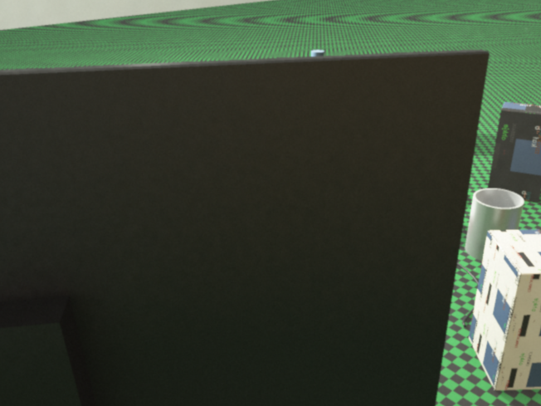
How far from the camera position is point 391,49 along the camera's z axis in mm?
2470

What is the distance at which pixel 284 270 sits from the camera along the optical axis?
1.073 feet

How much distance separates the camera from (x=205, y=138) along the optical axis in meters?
0.286

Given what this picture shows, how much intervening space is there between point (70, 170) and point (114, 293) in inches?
3.13

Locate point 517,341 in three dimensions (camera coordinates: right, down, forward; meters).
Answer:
(0.267, 0.150, 0.573)

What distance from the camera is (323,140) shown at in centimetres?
29.4

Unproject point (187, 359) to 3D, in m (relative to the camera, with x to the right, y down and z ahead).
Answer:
(-0.054, 0.101, 0.349)

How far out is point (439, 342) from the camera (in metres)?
0.366

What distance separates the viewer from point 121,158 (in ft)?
0.940

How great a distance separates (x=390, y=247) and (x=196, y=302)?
12.3 cm

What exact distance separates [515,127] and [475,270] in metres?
0.324

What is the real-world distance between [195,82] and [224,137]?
3.2 cm

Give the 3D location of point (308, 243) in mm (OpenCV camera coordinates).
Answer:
(22, 24, 321)

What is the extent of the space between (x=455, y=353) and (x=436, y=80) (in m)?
0.475

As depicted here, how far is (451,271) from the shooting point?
0.341 metres

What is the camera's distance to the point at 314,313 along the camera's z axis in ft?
1.128

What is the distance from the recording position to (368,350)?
36.2 centimetres
